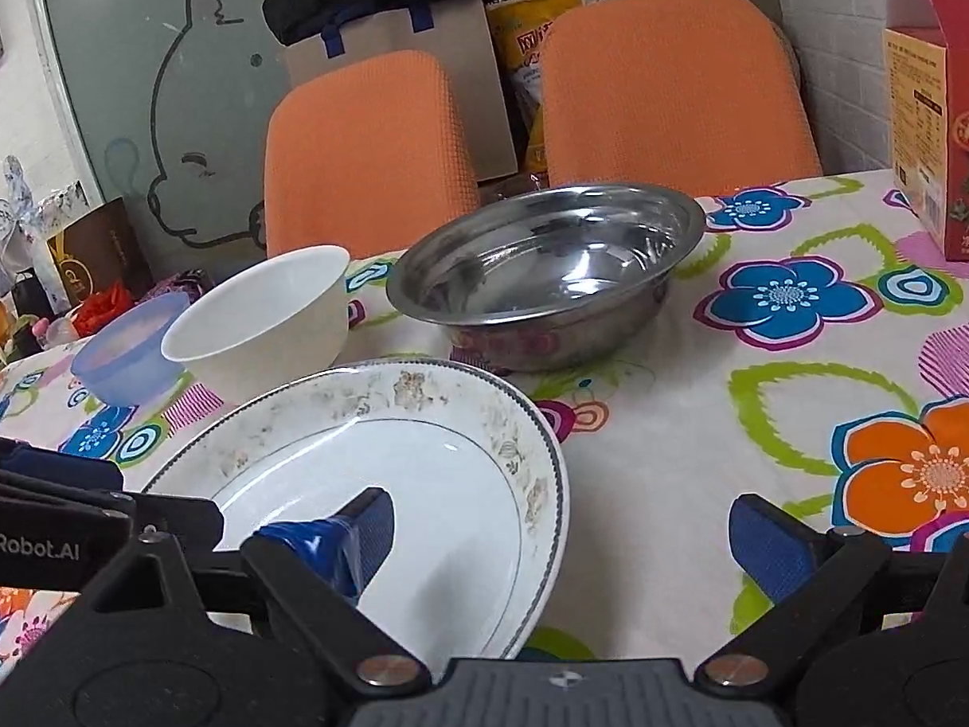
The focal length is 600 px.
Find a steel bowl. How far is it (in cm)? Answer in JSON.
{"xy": [544, 279], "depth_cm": 29.4}
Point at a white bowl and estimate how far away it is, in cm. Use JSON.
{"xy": [270, 344], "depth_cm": 24.6}
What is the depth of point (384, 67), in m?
0.755
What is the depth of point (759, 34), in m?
0.725
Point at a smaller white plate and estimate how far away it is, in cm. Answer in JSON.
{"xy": [469, 463], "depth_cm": 19.9}
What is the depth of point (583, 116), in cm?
76.6
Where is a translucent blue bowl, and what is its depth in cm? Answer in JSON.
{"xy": [123, 365], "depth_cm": 28.0}
